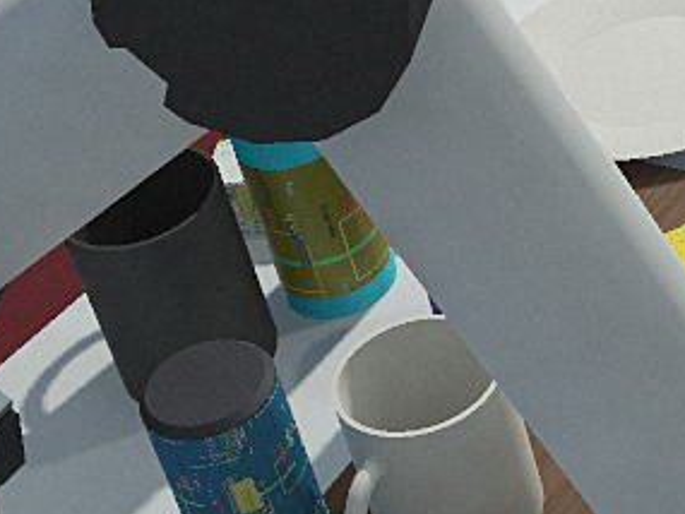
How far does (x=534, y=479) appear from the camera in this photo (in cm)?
111.4

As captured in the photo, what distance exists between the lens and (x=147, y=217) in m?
1.276

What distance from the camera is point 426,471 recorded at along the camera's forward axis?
1.066 meters

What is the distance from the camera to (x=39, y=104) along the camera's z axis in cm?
75.3

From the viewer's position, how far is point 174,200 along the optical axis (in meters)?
1.270
